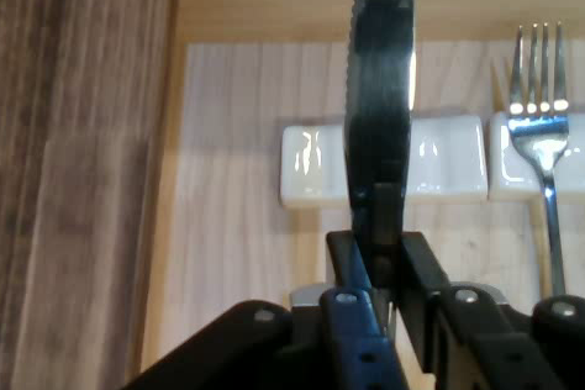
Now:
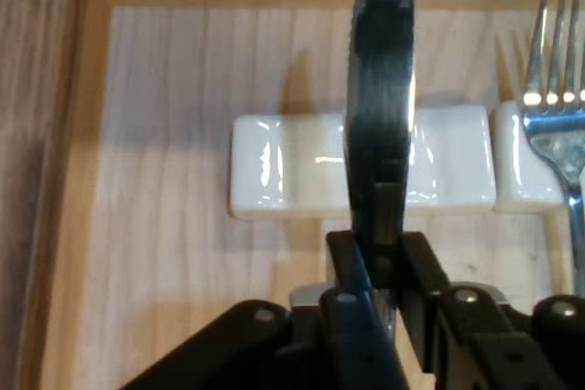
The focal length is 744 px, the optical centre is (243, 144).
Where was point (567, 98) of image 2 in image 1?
[543, 107]
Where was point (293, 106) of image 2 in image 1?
[328, 119]
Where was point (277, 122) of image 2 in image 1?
[316, 132]
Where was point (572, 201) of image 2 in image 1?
[547, 191]
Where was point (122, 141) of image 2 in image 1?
[196, 149]
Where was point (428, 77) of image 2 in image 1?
[437, 95]
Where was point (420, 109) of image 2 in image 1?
[428, 118]
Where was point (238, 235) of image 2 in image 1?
[287, 221]
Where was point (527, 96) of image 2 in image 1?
[512, 107]
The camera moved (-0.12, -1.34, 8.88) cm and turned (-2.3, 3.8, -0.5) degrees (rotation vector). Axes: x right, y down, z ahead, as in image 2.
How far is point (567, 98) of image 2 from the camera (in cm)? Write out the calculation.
Same point in image 1: (543, 107)
Lens distortion: small
Corrected for the turn = (543, 107) rotated by (2.3, -3.8, 0.5) degrees = (488, 81)
Shift in x = 488 - 567 = -79 px
Pixels from centre = 488 - 243 = 245 px
Depth = (focal length × move right - pixels from centre × move ahead) / shift = (744 × (-0.12) - 245 × 8.88) / (-79) = (-89.28 - 2175.6) / (-79) = -2264.88 / (-79) = 28.7 cm
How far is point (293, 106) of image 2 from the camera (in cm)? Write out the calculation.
Same point in image 1: (328, 119)
Lens distortion: small
Corrected for the turn = (328, 119) rotated by (2.3, -3.8, 0.5) degrees = (279, 90)
Shift in y = 90 - 106 = -16 px
Pixels from centre = 90 - 144 = -54 px
Depth = (focal length × move down - pixels from centre × move ahead) / shift = (744 × (-1.34) - (-54) × 8.88) / (-16) = (-996.96 - (-479.52)) / (-16) = -517.44 / (-16) = 32.3 cm
